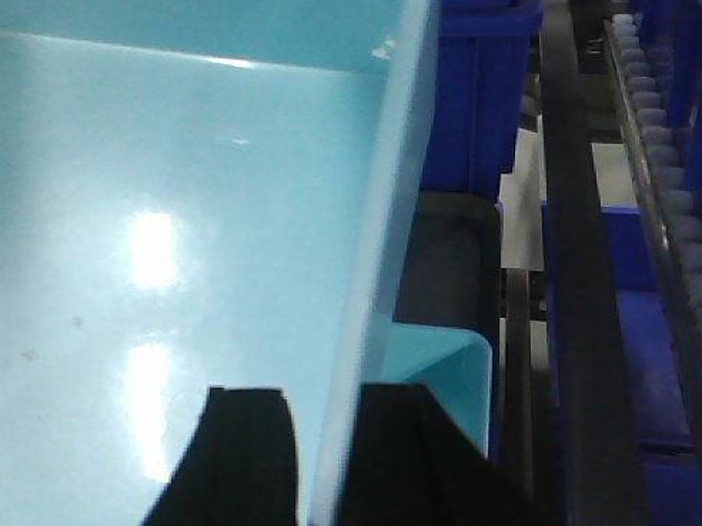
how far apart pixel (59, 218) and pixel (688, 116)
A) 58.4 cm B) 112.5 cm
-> A
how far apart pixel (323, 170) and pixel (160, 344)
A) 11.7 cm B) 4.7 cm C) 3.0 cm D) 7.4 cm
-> D
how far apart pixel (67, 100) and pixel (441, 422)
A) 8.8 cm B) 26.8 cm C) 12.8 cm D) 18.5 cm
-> D
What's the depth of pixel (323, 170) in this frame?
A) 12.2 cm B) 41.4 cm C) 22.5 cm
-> C
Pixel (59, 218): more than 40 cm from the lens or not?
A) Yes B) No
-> B
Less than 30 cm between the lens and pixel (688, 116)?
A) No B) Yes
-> A
